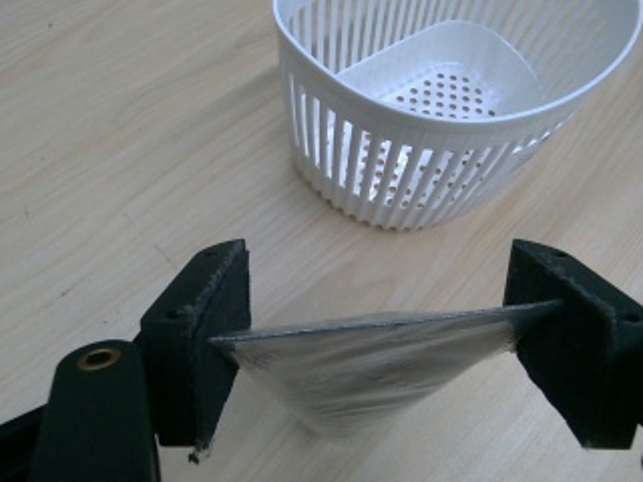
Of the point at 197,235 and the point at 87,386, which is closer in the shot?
the point at 87,386

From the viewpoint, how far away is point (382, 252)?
9.27 inches

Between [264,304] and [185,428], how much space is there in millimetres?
149

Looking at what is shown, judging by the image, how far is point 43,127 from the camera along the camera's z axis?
0.26 m

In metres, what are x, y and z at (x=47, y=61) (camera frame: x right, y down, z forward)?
(-0.173, -0.114, 0.281)

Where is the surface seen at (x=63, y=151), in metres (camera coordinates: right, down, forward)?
(-0.147, -0.051, 0.254)

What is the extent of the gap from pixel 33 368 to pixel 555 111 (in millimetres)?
247

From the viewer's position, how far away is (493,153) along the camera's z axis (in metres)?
0.17

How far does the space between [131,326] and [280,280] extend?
7.5cm

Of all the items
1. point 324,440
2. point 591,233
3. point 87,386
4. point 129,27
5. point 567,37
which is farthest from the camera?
point 129,27

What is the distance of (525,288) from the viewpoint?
3.63 inches

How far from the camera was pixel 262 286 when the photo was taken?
0.23 meters

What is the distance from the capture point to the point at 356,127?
0.539 ft

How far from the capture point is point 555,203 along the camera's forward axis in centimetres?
25.2

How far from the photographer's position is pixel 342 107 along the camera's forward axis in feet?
0.52

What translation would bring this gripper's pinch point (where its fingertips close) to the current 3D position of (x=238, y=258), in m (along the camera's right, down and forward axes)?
(-0.032, -0.004, -0.018)

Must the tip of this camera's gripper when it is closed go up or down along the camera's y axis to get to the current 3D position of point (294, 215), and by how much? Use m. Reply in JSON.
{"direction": "up", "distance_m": 0.021}

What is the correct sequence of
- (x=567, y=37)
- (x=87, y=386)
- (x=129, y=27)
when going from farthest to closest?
(x=129, y=27)
(x=567, y=37)
(x=87, y=386)

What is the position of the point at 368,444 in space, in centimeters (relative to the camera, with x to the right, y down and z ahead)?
(2.2, 9.2, 19.6)

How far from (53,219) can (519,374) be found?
0.831 feet

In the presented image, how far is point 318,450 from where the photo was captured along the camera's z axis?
0.639ft

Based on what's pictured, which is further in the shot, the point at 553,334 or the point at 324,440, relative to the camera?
the point at 324,440

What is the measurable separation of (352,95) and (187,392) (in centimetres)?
11.4

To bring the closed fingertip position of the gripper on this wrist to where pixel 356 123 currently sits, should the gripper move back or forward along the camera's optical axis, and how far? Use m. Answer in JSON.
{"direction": "forward", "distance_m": 0.049}

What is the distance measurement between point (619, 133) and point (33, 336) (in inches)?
14.11

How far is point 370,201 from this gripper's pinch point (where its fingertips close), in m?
0.10
